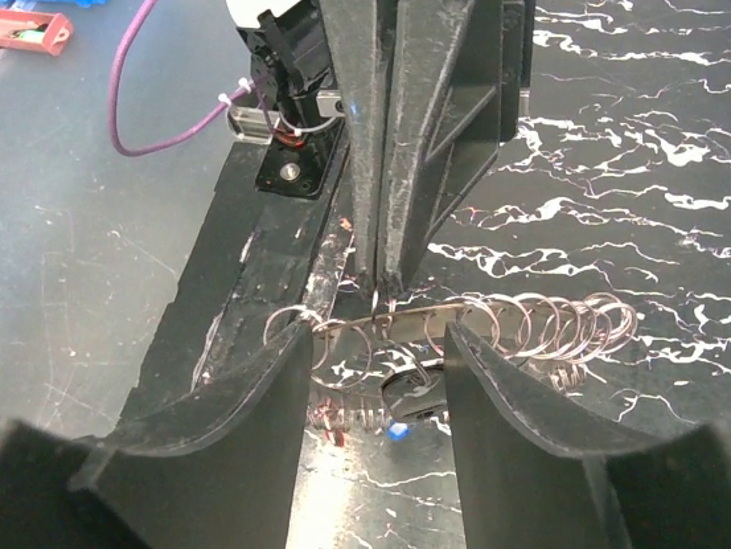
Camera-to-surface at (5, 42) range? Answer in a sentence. The distance between the lens and the surface at (5, 42) is 26.8 inches.
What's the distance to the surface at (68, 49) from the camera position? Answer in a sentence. The z-distance from the camera to the surface at (68, 49) is 26.4 inches.
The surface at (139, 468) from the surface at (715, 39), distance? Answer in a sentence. The direct distance between the surface at (139, 468) and the surface at (715, 39) works out to 26.4 inches.
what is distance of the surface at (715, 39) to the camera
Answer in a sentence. Relative to the camera, the surface at (715, 39) sits at a depth of 20.6 inches.
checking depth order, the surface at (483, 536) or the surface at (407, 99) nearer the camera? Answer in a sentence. Comparing how far the surface at (483, 536) and the surface at (407, 99) are from the camera, the nearer is the surface at (483, 536).
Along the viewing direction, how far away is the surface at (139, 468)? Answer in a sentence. The estimated depth of the surface at (139, 468) from the camera is 1.8 inches.
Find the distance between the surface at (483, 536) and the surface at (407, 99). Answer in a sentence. The estimated distance from the surface at (407, 99) to the surface at (483, 536) is 4.0 inches.
